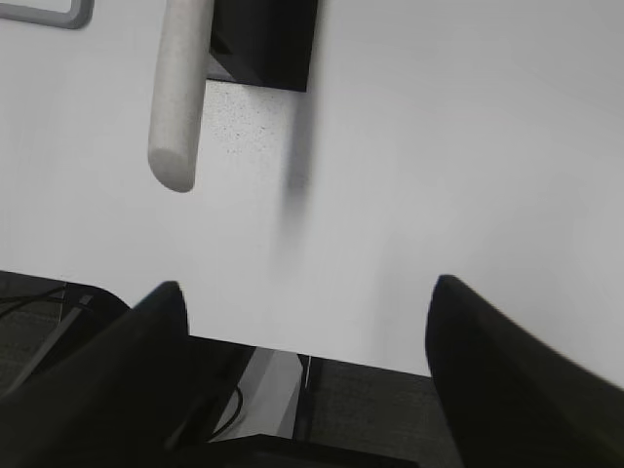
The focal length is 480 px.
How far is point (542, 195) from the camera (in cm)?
33.0
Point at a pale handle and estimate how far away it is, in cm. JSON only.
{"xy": [178, 93], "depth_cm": 19.5}
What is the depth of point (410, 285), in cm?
34.0
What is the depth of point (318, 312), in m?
0.35
